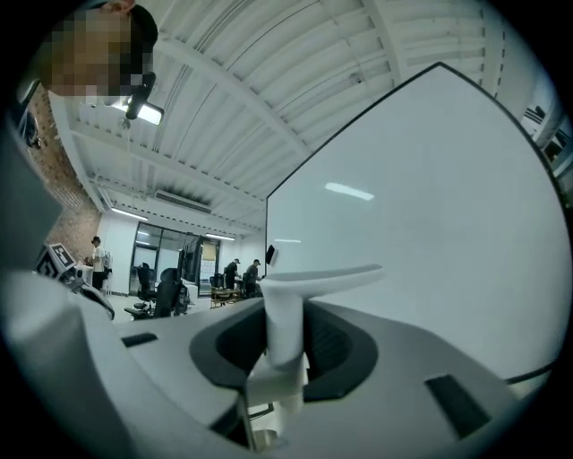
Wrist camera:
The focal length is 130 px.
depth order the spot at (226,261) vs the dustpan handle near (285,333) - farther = the spot at (226,261)
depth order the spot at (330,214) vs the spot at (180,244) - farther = the spot at (180,244)
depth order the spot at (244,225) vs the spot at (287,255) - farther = the spot at (244,225)
